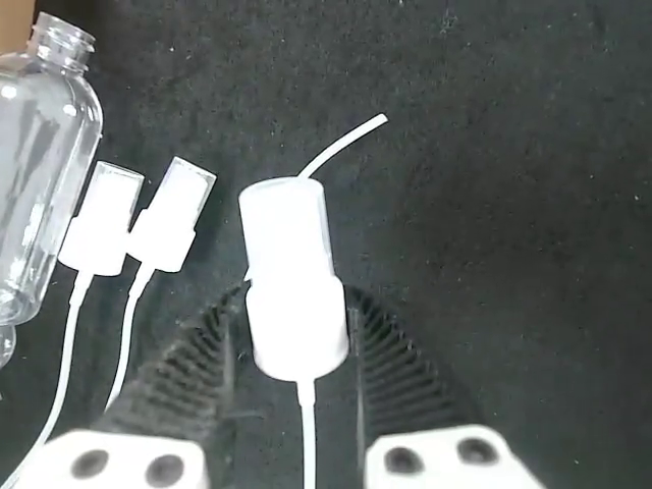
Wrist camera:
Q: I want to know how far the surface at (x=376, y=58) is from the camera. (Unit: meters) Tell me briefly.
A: In this image, the depth of the surface at (x=376, y=58) is roughly 0.171 m.
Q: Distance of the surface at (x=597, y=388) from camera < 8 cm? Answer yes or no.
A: no
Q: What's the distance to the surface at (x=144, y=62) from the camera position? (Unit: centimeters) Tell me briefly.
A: From the viewpoint of this photo, the surface at (x=144, y=62) is 17.3 cm away.
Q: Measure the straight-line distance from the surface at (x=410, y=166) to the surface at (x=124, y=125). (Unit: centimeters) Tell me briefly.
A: The distance separating the surface at (x=410, y=166) and the surface at (x=124, y=125) is roughly 10.9 cm.
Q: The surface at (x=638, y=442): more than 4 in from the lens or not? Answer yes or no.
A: yes
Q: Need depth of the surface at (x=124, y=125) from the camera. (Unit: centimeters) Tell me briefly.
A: The surface at (x=124, y=125) is at a depth of 17.6 cm.
